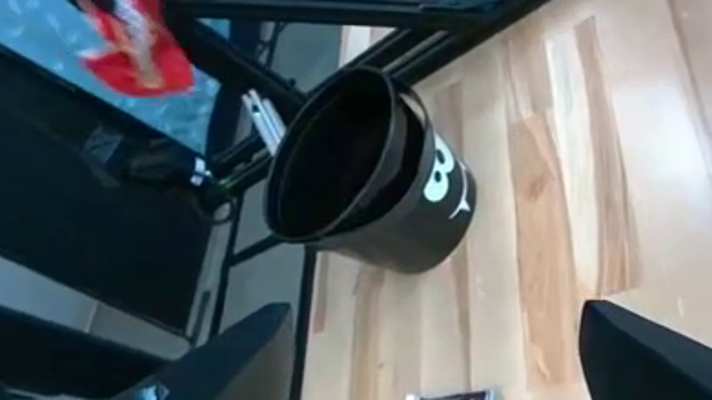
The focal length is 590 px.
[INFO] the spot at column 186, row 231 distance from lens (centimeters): 267.5
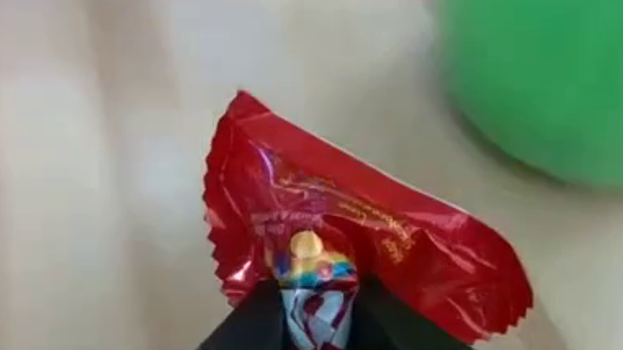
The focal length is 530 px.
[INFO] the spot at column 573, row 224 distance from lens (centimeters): 18.3
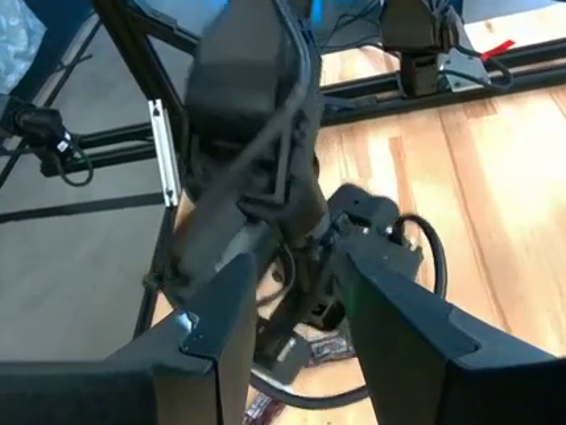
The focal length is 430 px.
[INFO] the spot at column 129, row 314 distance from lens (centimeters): 154.0
